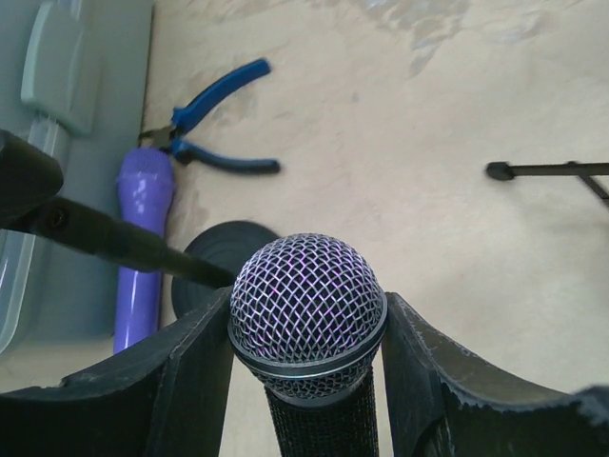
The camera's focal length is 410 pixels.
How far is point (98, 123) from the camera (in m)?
0.346
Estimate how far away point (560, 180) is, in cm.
30.6
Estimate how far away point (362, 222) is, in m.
0.336
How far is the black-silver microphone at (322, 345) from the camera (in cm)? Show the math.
Physical size ~ 4.4 cm
Opposite edges: (233, 345), (379, 345)
Size in pixels = 379 - 233 = 146 px
Distance = focal length * physical size / size in pixels = 410 * 4.4 / 146 = 12.4 cm
